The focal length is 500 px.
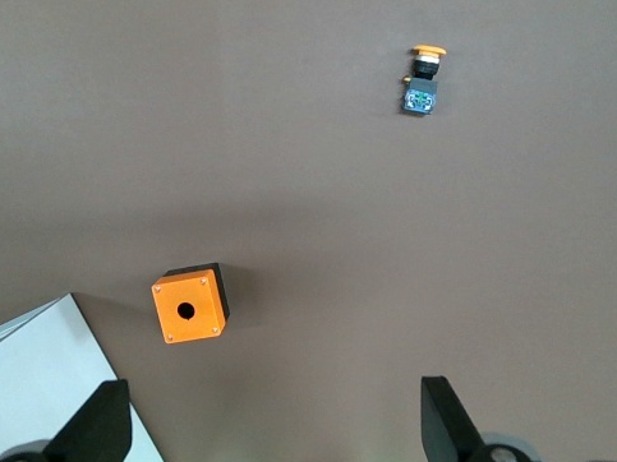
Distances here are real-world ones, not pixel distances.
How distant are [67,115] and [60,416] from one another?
14.38 inches

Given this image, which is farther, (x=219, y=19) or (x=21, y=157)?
(x=21, y=157)

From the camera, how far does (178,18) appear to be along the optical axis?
0.59 m

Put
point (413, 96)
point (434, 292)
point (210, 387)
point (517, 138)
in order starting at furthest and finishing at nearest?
point (210, 387) > point (434, 292) > point (517, 138) > point (413, 96)

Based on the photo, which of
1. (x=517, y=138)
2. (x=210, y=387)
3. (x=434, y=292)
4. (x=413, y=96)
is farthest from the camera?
(x=210, y=387)

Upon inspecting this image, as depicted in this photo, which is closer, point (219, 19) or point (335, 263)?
point (219, 19)

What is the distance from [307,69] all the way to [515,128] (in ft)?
0.88

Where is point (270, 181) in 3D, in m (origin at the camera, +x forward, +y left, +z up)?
(0.635, 0.050, 0.064)

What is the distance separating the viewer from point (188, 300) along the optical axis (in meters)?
0.61

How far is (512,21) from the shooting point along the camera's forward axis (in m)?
0.58

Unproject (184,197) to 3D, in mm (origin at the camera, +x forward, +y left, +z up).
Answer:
(645, 162, 44)

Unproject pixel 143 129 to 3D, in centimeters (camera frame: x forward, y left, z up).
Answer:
(62.7, 21.2, 13.0)

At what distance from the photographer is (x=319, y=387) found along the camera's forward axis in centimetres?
69.7

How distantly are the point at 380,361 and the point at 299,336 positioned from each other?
0.379 feet

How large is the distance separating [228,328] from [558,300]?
1.454 feet

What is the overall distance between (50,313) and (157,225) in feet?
0.56

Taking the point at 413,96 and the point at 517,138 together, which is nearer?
the point at 413,96

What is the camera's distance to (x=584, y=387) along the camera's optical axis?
2.229 ft

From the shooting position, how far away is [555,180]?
61.8cm

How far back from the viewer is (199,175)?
0.64 meters

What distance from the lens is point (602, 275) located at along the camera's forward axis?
2.109 feet

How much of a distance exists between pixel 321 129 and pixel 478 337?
0.35 metres

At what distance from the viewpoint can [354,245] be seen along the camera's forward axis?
2.130 feet
